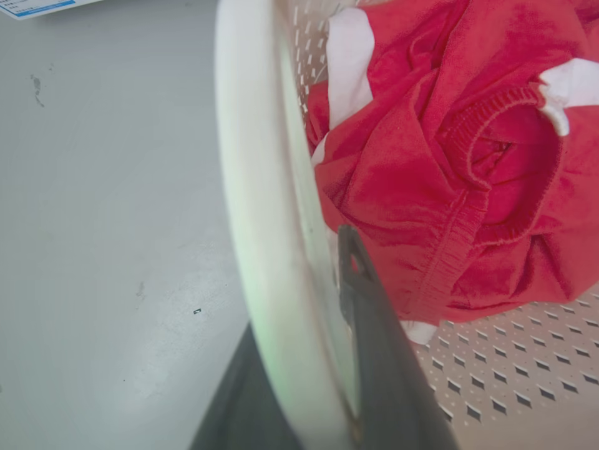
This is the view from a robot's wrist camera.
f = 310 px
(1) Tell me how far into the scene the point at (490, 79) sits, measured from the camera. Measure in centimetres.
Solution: 17.1
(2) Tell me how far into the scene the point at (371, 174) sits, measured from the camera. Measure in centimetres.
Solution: 19.0
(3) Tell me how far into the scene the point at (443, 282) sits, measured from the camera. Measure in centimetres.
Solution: 16.8
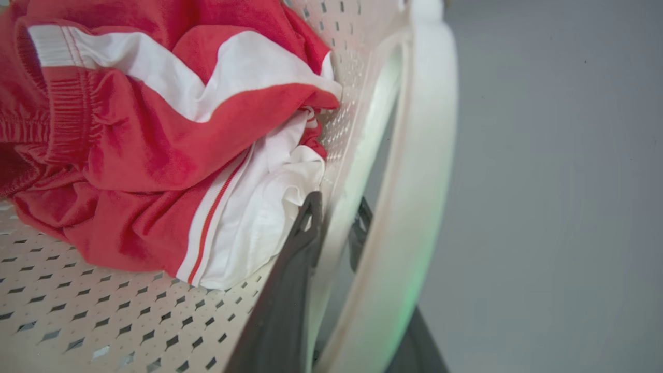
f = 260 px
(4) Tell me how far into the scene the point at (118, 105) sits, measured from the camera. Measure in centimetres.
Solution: 14.5
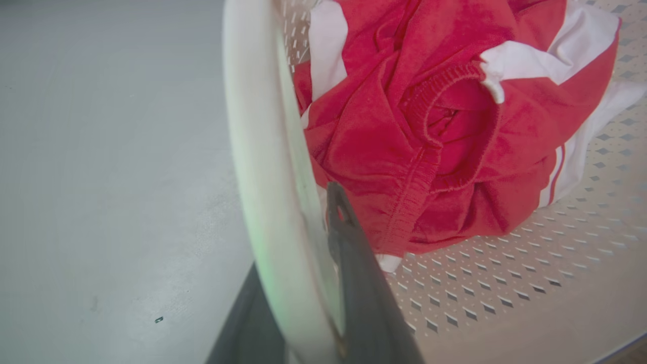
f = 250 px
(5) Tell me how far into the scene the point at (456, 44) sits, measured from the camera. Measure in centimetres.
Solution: 18.5
